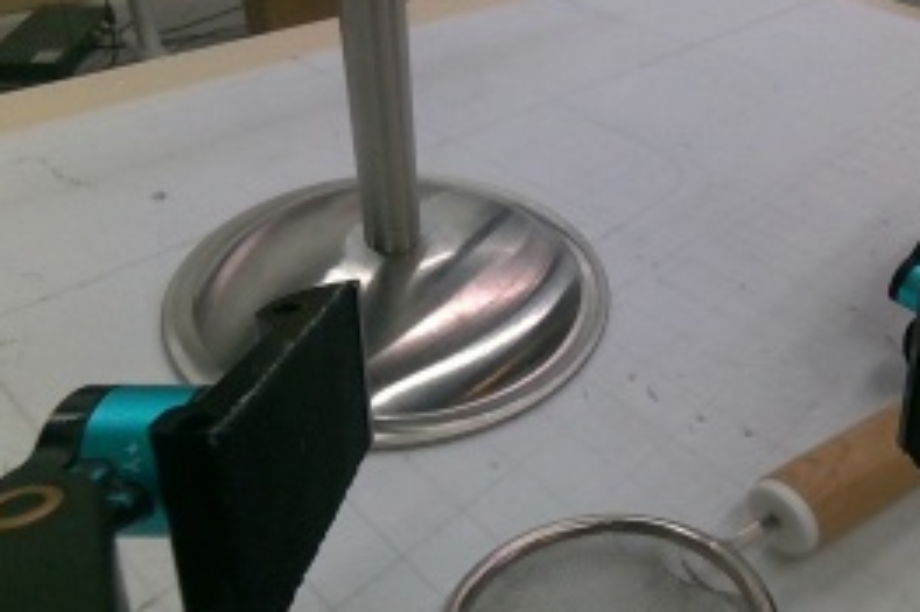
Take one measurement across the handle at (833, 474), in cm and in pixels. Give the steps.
Actual size: about 2.1 cm
Edge pixels: (819, 448), (860, 521)
Size in pixels = sqrt((860 - 819)^2 + (521 - 448)^2) = 84 px
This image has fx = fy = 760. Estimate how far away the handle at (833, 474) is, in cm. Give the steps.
Distance from the camera = focal length * actual size / size in pixels = 760 * 2.1 / 84 = 19.0 cm
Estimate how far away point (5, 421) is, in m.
0.208
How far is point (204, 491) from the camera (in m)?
0.069
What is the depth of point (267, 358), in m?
0.082
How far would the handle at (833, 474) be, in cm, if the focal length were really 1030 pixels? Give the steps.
Distance from the camera = focal length * actual size / size in pixels = 1030 * 2.1 / 84 = 25.8 cm
